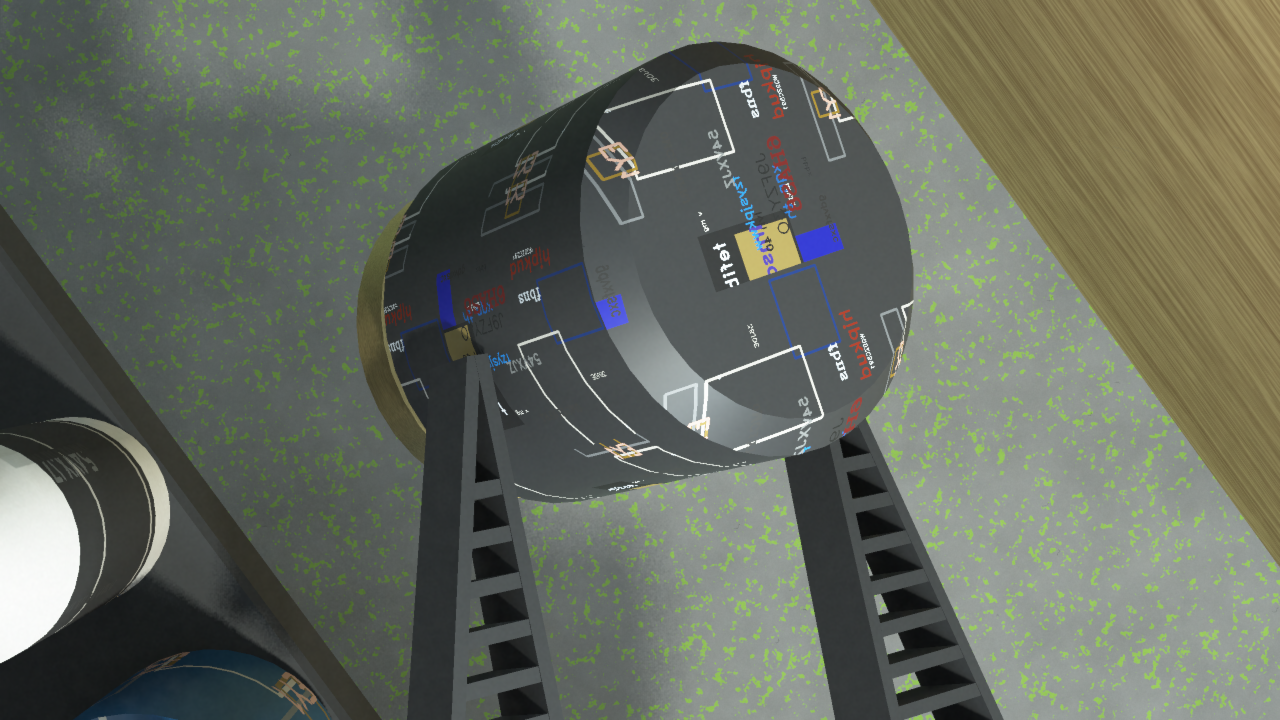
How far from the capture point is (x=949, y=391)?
3.805 feet

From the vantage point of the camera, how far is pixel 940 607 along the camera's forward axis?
1.385 ft

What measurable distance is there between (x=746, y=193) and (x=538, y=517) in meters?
0.818

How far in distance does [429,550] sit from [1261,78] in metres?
0.404

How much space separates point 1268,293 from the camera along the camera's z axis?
81.6cm

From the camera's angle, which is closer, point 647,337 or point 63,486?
point 647,337

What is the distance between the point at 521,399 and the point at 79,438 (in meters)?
0.135

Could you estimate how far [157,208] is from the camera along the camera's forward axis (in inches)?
45.54

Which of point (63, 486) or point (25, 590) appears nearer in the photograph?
point (25, 590)

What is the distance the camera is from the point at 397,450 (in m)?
1.161

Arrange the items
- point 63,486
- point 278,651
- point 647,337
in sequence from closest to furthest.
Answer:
point 647,337
point 63,486
point 278,651

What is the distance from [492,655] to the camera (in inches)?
14.74

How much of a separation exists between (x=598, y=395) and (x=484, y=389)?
25 millimetres

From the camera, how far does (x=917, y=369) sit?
1159 mm

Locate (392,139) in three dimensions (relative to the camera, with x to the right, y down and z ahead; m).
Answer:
(-0.145, -0.129, 1.155)

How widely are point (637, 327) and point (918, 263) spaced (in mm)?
835

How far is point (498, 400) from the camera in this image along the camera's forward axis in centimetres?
37.6

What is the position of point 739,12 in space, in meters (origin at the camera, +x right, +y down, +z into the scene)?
(0.058, -0.203, 1.153)

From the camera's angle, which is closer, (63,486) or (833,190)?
(833,190)

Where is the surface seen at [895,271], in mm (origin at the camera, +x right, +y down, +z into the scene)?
(48, -17, 375)

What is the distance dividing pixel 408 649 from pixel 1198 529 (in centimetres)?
47.0

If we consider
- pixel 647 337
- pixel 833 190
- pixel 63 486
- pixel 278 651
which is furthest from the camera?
pixel 278 651

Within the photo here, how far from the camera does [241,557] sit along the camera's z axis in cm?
49.9
